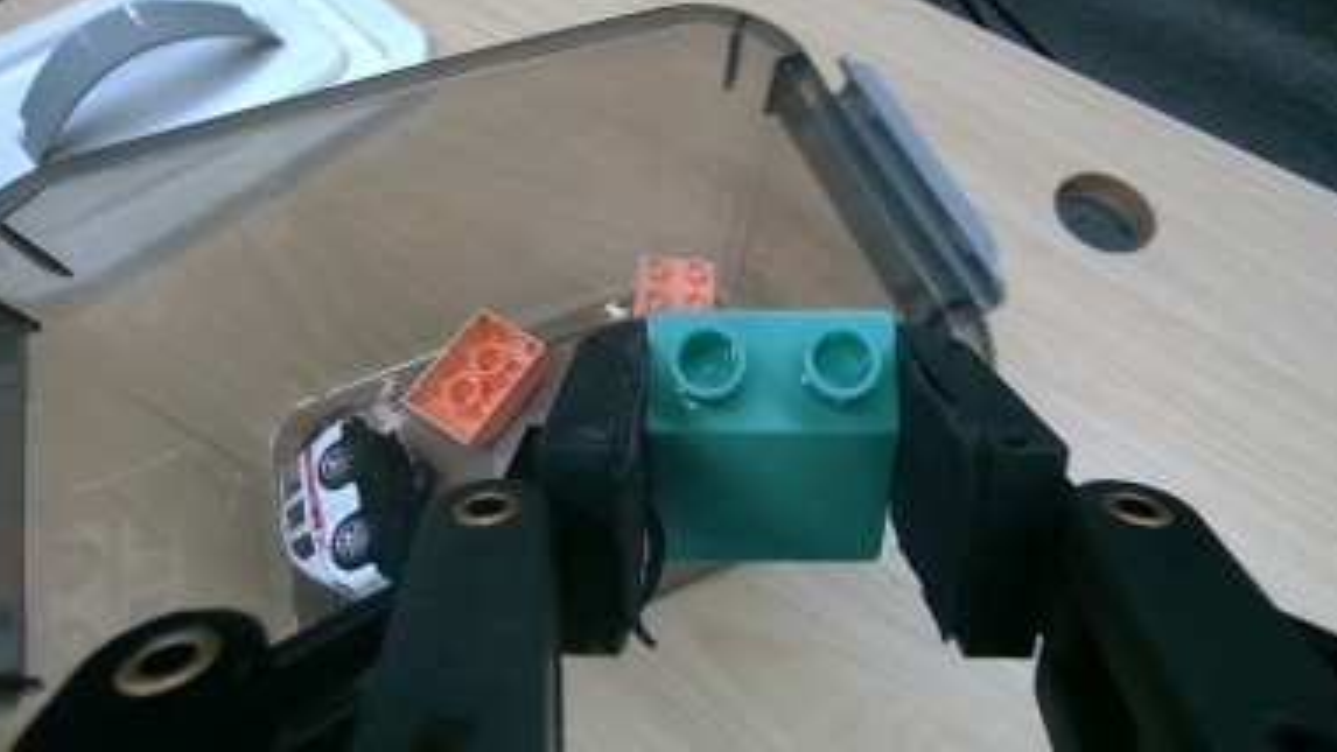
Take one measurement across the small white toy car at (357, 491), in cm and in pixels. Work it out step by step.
True size ≈ 5.3 cm
Opposite edges: (314, 579), (386, 435)
Apparent size = √((386 - 314)² + (579 - 435)²) = 161 px
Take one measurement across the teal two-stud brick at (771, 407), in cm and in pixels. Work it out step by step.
True size ≈ 3.4 cm
Opposite edges: (771, 313), (771, 557)
Apparent size = 557 - 313 = 244 px
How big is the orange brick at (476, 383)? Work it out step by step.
True size ≈ 4.7 cm
Opposite edges: (442, 427), (520, 329)
Apparent size = √((520 - 442)² + (427 - 329)²) = 125 px
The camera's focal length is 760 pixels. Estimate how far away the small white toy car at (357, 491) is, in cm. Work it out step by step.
Distance = focal length · true size / apparent size = 760 · 5.3 / 161 = 25.0 cm
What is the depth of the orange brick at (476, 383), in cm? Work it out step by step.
Distance = focal length · true size / apparent size = 760 · 4.7 / 125 = 28.6 cm
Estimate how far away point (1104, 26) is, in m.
1.379
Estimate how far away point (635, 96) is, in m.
0.254
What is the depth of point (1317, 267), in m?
0.360
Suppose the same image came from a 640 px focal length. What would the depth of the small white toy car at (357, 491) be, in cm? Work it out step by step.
Distance = focal length · true size / apparent size = 640 · 5.3 / 161 = 21.1 cm
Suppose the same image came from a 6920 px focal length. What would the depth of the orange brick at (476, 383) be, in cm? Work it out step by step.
Distance = focal length · true size / apparent size = 6920 · 4.7 / 125 = 260.2 cm
